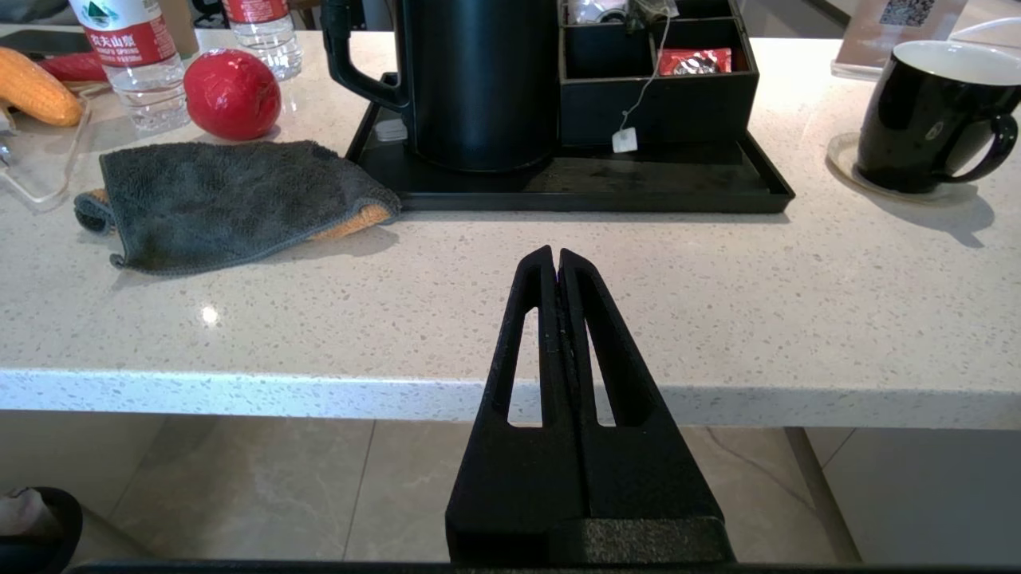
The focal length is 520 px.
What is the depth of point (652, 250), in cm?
35.6
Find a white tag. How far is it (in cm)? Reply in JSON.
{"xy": [624, 141], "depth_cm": 45.4}
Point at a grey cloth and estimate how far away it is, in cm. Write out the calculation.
Pixel: (232, 200)
Edges: (76, 218), (391, 189)
Span in the image = sqrt((391 - 76)**2 + (218 - 189)**2) = 316 px
True span ~ 23.5 cm
Depth = focal length * true span / span in the image = 520 * 23.5 / 316 = 38.7 cm
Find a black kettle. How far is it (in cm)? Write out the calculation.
Pixel: (478, 80)
Edges: (344, 87), (559, 87)
Span in the image = 559 - 344 = 215 px
True span ~ 17.3 cm
Depth = focal length * true span / span in the image = 520 * 17.3 / 215 = 41.8 cm
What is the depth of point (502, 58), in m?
0.375
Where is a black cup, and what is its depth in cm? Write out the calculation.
Pixel: (929, 112)
Edges: (926, 193), (957, 40)
Span in the image = sqrt((957 - 926)**2 + (193 - 40)**2) = 156 px
True span ~ 11.6 cm
Depth = focal length * true span / span in the image = 520 * 11.6 / 156 = 38.7 cm
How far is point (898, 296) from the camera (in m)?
0.322
